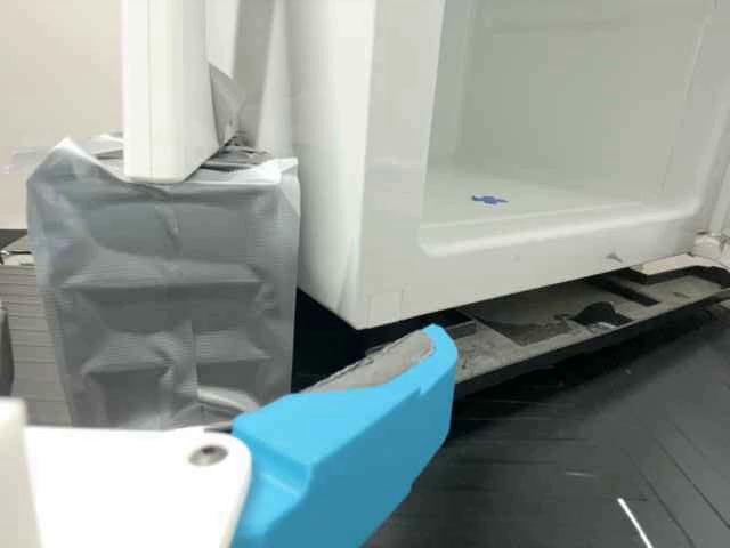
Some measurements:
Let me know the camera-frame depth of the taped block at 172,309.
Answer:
~0.197 metres
